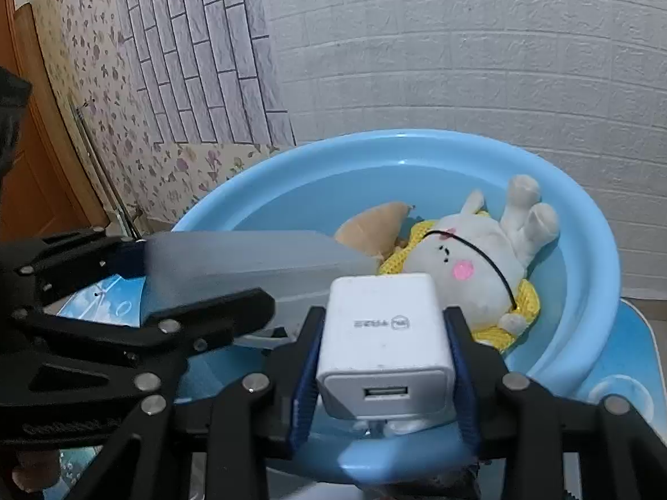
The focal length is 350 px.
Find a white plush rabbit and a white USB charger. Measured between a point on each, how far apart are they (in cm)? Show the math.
White plush rabbit: pixel (481, 262), depth ≈ 19.1 cm
White USB charger: pixel (384, 342), depth ≈ 9.4 cm
Gap in the image plane ≈ 5.5 cm
Depth gap = 19.1 - 9.4 = 9.7 cm
Distance = √(gap in the image plane² + depth gap²) = √(5.5² + 9.7²) = 11.2 cm
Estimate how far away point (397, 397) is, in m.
0.09
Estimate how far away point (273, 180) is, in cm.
26.3
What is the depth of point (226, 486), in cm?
4.4
